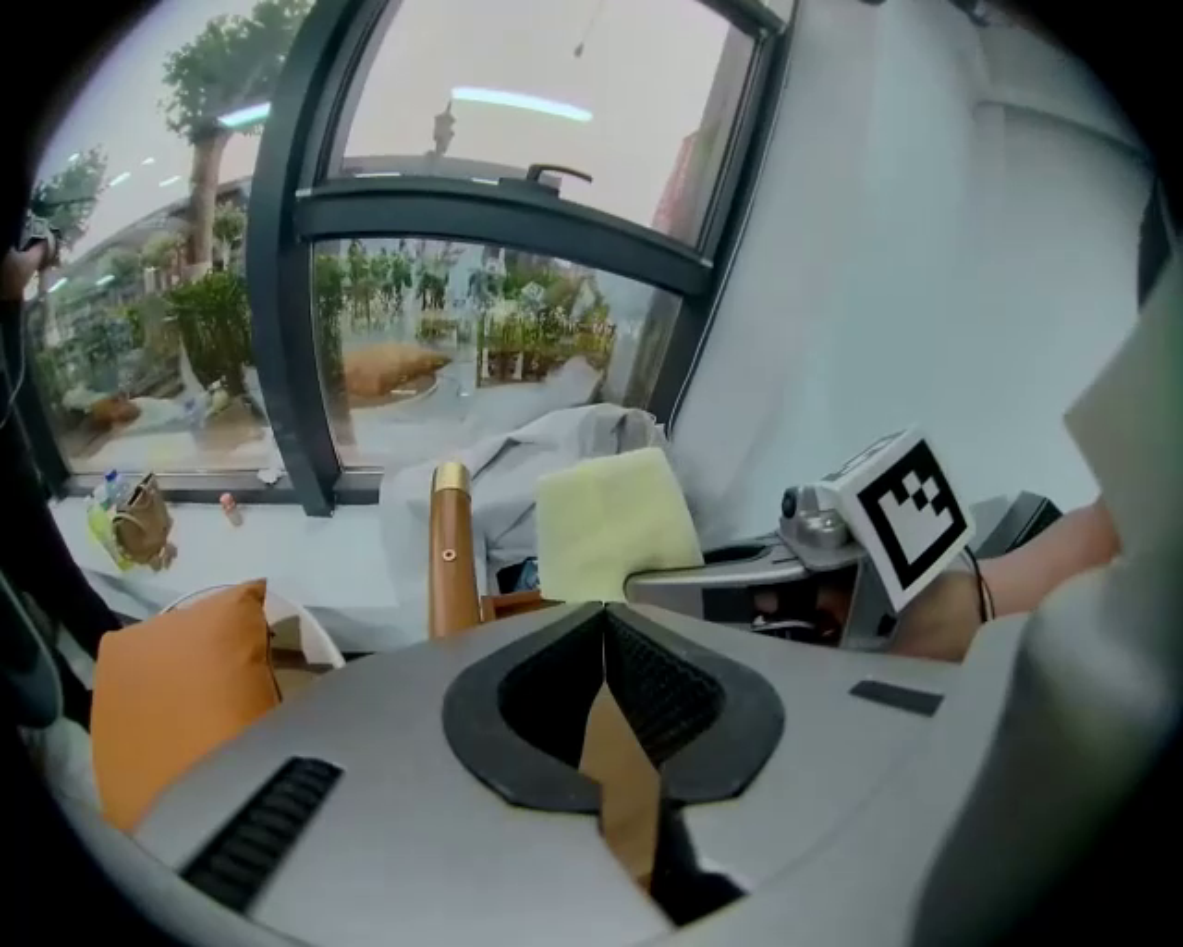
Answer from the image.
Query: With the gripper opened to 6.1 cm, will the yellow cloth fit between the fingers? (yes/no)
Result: no
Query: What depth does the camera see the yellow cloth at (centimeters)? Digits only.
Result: 15.7
